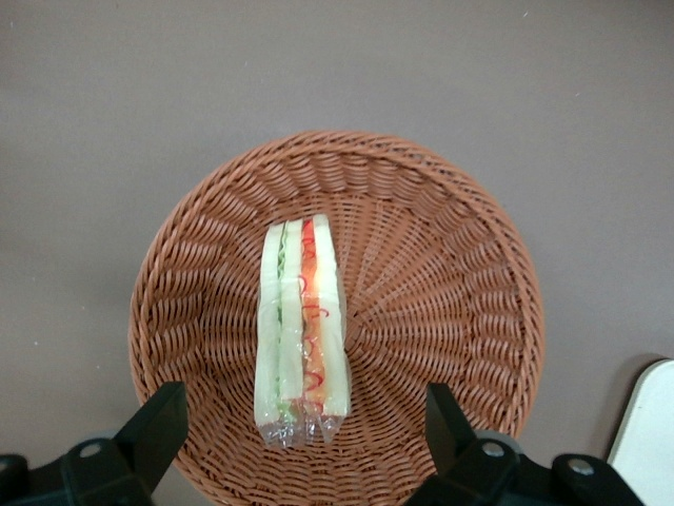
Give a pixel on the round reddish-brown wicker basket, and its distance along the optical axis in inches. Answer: 443,274, 12.9 inches
